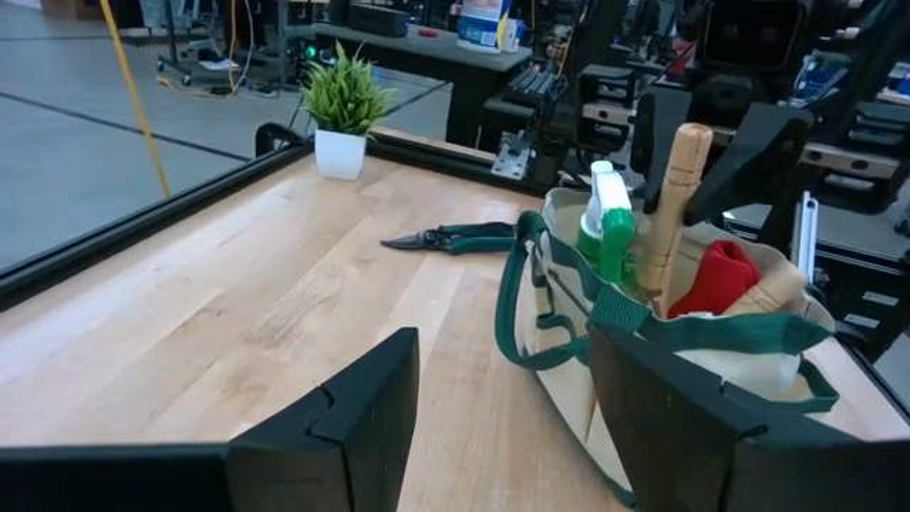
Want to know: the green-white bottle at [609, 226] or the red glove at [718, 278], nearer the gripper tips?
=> green-white bottle
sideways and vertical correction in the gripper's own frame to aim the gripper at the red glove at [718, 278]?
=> right 15.4 cm / down 5.4 cm
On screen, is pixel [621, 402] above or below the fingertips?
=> below
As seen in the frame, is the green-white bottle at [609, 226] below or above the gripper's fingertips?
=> above
